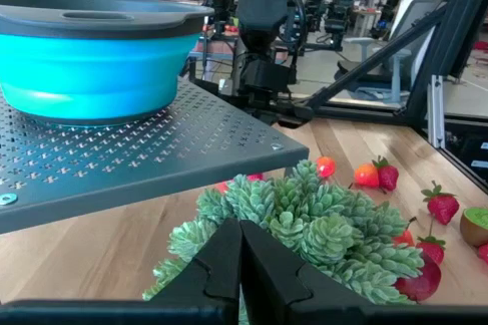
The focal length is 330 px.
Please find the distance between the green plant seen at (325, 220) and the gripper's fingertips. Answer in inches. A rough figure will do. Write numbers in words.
two inches
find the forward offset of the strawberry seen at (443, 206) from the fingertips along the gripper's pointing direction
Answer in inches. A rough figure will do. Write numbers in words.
eleven inches
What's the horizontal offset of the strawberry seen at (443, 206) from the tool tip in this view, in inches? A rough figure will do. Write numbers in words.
eleven inches to the right
